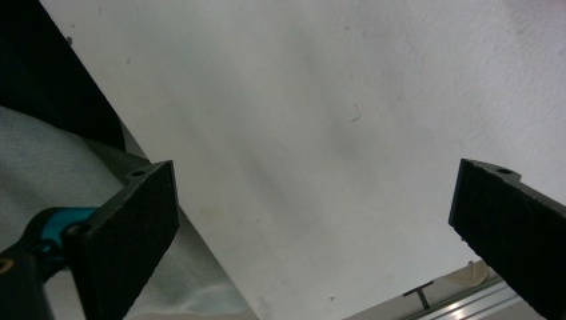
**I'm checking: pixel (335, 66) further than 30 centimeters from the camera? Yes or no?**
No.

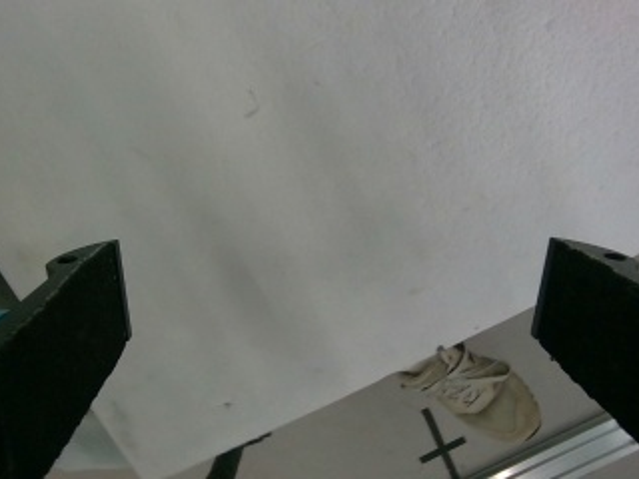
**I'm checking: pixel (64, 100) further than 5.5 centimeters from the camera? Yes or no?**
Yes.

